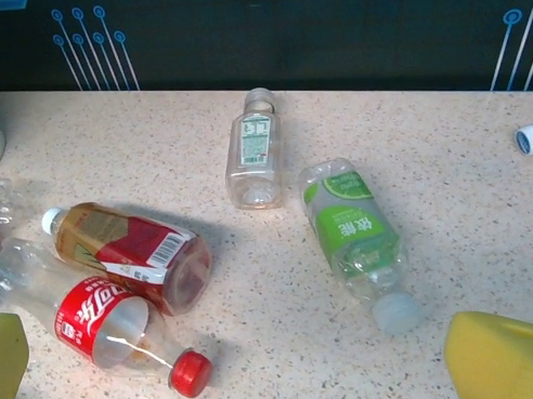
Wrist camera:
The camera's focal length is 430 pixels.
To place a cup beside the bottle at (107, 323) on the side away from the red cap at (191, 372), should it go left or right of the bottle at (107, 323) in the image? left
To approach the red cap at (191, 372) from the side away from the bottle at (107, 323), do I come in from the right or left, in the camera view? right
